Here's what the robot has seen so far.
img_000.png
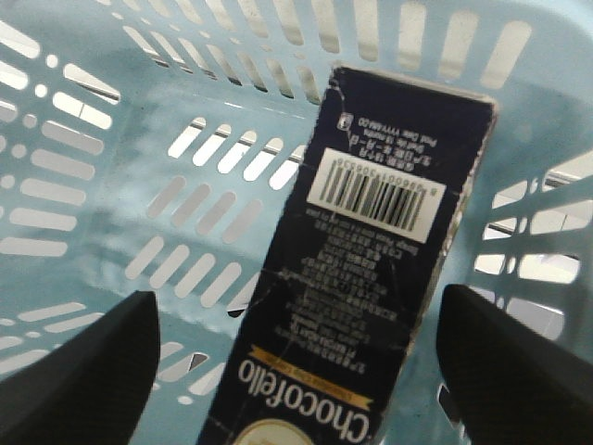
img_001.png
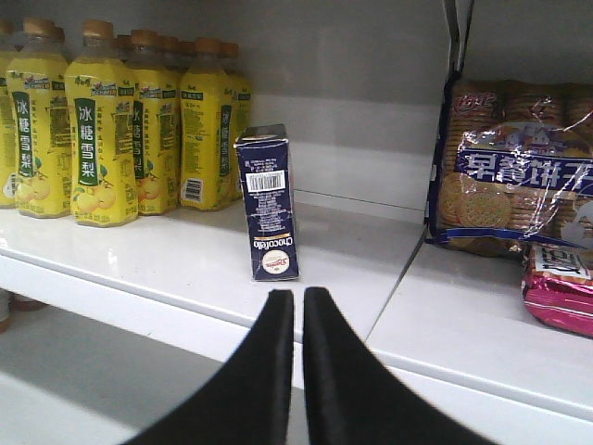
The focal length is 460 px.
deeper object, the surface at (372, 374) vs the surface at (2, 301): The surface at (2, 301)
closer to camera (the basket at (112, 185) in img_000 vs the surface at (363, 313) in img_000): The surface at (363, 313) in img_000
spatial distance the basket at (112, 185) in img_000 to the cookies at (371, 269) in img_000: 24.6cm
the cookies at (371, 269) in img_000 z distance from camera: 11.3cm
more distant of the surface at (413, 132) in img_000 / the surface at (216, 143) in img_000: The surface at (216, 143) in img_000
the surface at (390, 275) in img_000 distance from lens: 11.3cm
